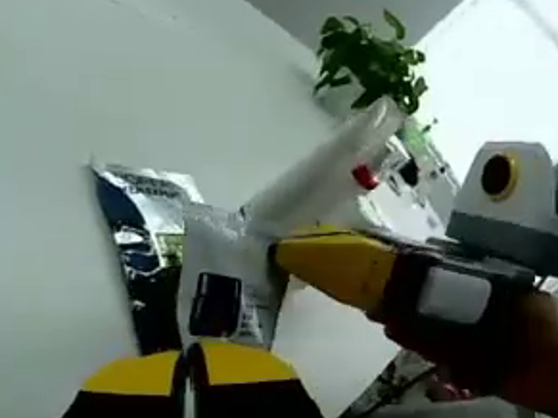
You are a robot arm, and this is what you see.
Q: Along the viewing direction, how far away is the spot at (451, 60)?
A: Approximately 2403 mm
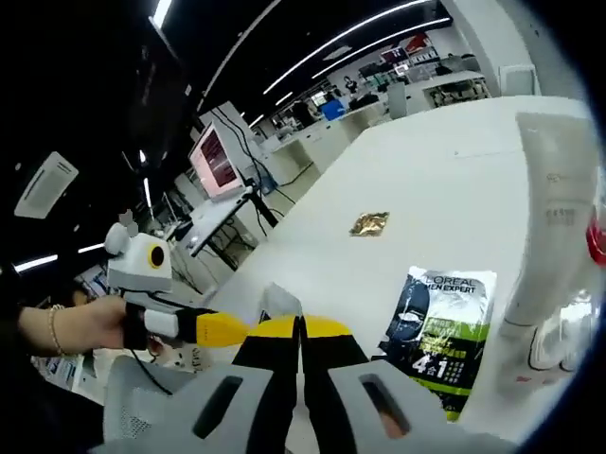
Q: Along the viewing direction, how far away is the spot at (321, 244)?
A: Approximately 398 mm
